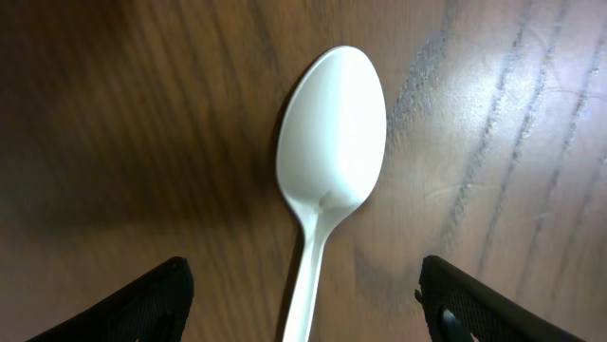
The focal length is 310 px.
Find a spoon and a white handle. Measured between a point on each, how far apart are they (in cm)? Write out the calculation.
Spoon: pixel (332, 139), depth: about 10.6 cm
White handle: pixel (300, 316), depth: about 13.9 cm
Difference in the image plane: about 7.8 cm
Depth difference = 13.9 - 10.6 = 3.3 cm
Distance = sqrt(difference in the image plane^2 + depth difference^2) = sqrt(7.8^2 + 3.3^2) = 8.5 cm
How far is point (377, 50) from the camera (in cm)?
9.9
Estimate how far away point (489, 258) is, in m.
0.131
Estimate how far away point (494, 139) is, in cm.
11.1
